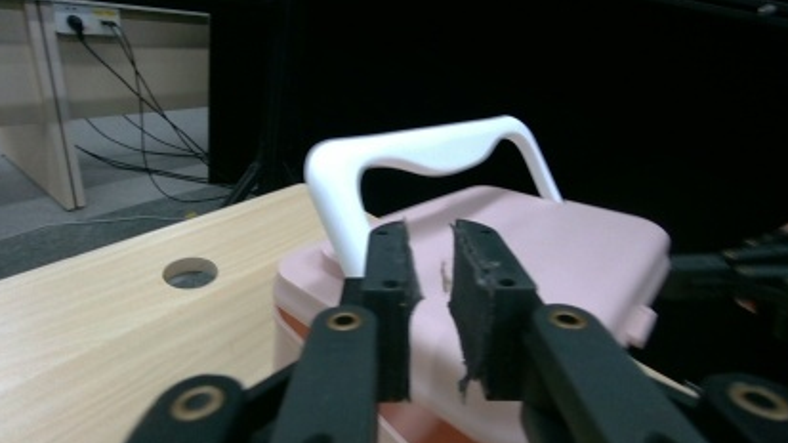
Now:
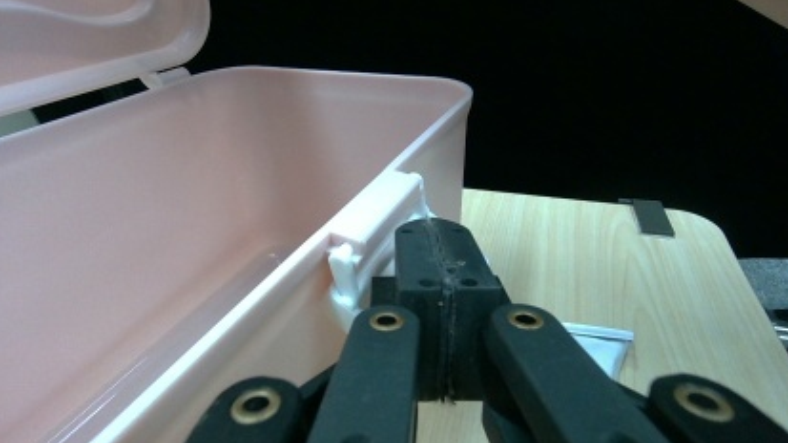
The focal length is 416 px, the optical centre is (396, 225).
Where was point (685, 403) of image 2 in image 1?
on the gripper
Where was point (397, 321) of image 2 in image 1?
on the gripper
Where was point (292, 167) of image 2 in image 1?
hidden
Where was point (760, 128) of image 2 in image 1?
out of view
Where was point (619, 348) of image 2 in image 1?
out of view
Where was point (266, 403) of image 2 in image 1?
on the gripper
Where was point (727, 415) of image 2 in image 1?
on the gripper
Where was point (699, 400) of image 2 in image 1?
on the gripper
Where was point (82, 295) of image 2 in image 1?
hidden
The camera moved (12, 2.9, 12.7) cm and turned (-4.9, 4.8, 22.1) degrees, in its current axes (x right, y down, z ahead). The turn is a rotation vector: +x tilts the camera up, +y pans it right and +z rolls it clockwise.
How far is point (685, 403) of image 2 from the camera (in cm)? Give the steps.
In image 1: it moves with the camera, so can't triangulate
Estimated depth ≈ 5.2 cm
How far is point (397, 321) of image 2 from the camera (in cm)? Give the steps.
In image 1: it moves with the camera, so can't triangulate
Estimated depth ≈ 6.9 cm
